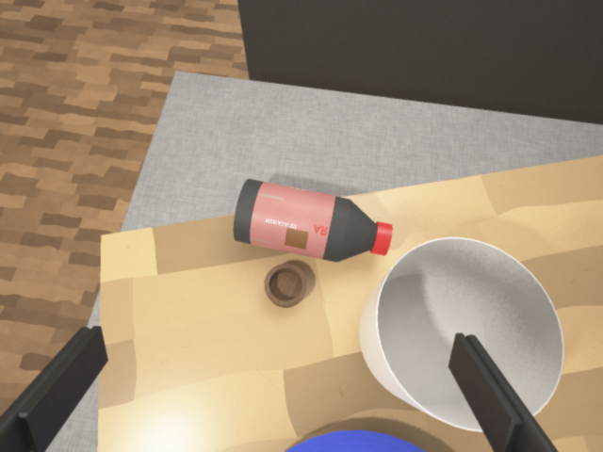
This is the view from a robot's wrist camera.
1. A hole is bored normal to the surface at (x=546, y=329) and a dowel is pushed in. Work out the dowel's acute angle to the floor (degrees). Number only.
2
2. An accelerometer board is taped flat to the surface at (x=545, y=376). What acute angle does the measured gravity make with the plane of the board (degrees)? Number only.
2
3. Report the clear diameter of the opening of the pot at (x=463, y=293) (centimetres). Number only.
12.3
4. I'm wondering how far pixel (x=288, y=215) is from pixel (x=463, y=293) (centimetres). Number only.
18.1
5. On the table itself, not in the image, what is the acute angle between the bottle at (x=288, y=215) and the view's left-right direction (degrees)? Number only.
12
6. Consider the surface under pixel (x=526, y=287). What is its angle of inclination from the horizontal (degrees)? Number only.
88
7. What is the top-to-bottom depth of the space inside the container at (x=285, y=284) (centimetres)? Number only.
1.4
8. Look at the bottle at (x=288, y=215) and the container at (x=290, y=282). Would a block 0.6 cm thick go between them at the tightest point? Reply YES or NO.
YES
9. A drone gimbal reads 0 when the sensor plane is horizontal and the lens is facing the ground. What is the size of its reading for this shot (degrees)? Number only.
21
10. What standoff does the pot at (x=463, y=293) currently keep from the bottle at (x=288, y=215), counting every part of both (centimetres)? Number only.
1.6
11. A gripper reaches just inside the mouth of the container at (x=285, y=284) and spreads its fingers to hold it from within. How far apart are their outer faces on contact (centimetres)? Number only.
3.0
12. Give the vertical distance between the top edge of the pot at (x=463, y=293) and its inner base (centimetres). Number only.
8.9
